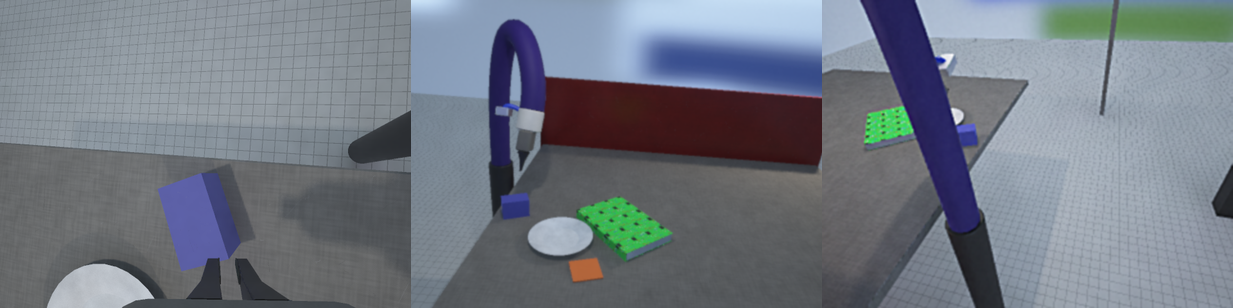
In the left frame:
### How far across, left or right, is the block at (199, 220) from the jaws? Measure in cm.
left 1.9 centimetres

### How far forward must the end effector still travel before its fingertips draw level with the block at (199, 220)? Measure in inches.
3.0 inches

